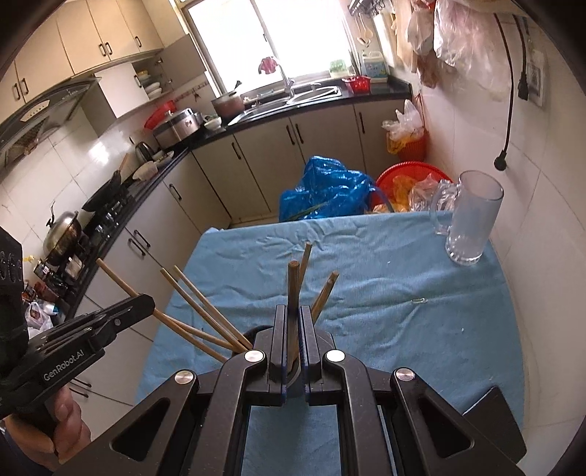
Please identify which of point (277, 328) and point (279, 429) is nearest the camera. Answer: point (277, 328)
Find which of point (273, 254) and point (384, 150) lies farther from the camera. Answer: point (384, 150)
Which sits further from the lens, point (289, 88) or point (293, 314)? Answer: point (289, 88)
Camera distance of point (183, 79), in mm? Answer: 1319
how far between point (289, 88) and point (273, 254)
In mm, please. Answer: 1376
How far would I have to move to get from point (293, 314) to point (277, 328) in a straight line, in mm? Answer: 24
